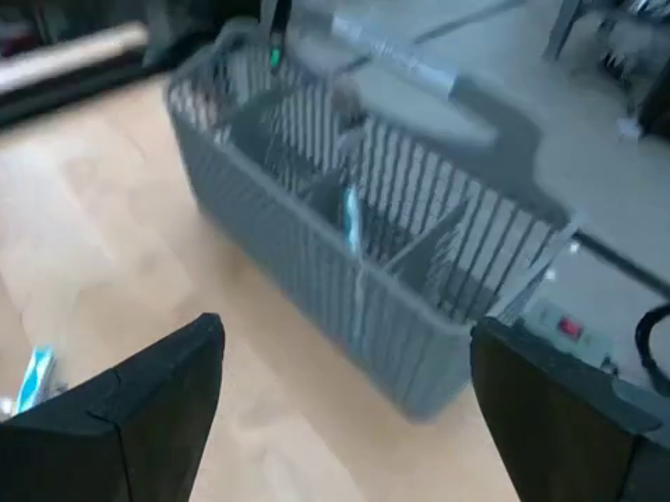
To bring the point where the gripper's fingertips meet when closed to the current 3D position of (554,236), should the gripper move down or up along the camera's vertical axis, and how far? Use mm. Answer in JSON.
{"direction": "up", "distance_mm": 27}

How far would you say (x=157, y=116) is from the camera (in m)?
0.58

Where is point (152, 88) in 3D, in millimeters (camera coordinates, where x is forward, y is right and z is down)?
(628, -261, -233)

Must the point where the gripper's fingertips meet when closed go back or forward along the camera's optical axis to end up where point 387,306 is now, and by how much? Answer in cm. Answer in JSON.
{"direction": "forward", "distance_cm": 15.0}

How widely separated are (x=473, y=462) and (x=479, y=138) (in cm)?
21.4

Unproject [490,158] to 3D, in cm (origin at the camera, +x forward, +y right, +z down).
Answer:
(26.0, 8.7, -5.2)

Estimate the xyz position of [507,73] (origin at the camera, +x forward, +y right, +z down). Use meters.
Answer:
(2.352, 0.873, -0.907)

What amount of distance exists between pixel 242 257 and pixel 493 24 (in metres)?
2.85

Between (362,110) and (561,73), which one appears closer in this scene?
(362,110)

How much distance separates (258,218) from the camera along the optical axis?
338mm

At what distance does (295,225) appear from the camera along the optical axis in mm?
293

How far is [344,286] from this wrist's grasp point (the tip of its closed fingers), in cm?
17.9

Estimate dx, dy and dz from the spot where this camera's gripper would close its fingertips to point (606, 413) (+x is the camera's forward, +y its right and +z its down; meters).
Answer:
(-0.043, 0.036, 0.004)

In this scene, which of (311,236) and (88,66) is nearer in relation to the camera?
(311,236)

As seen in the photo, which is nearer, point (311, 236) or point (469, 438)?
point (311, 236)

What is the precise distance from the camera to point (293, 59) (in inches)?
13.77

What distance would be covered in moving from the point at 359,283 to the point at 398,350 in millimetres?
49

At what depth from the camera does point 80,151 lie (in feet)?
1.73

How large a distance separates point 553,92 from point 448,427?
2301 millimetres

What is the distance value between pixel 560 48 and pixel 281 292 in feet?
8.57

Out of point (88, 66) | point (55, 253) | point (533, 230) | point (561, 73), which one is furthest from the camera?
point (561, 73)

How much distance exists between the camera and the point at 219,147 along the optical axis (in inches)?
12.74

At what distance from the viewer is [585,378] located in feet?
0.25

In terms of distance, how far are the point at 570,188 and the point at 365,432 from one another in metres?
1.72

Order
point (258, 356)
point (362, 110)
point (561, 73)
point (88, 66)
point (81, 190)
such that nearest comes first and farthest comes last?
point (362, 110), point (258, 356), point (81, 190), point (88, 66), point (561, 73)

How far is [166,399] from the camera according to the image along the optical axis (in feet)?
0.22

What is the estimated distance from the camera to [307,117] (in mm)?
374
